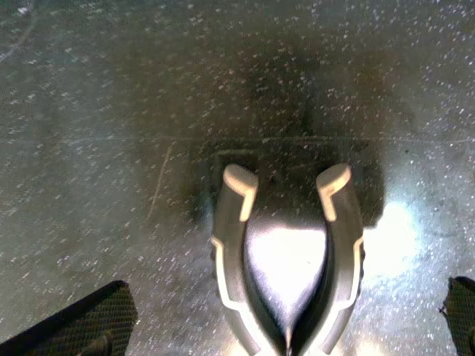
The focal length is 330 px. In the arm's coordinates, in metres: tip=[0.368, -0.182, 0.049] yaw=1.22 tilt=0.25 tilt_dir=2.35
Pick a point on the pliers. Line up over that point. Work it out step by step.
Pliers: pixel (312, 339)
Going straight down, the gripper lands at: (279, 246)
Error right in the picture ≈ 0.012 m
Error up in the picture ≈ -0.033 m
Picture right, in the arm's axes = (cos(yaw), sin(yaw)) = (cos(1.22), sin(1.22)) = (0.344, 0.939)
Picture up, in the arm's axes = (-sin(yaw), cos(yaw)) = (-0.939, 0.344)
Move = error right × picture right + error up × picture up = 0.012 × (0.344, 0.939) + (-0.033) × (-0.939, 0.344) = (0.035, 0.000) m
Goal = tip + move = (0.368, -0.182) + (0.035, 0.000) = (0.403, -0.182) m
Length of the move = √(0.035² + 0.000²) = 0.035 m
Lined up before moving (within 0.02 m)? 0.035 ≥ 0.02, so no
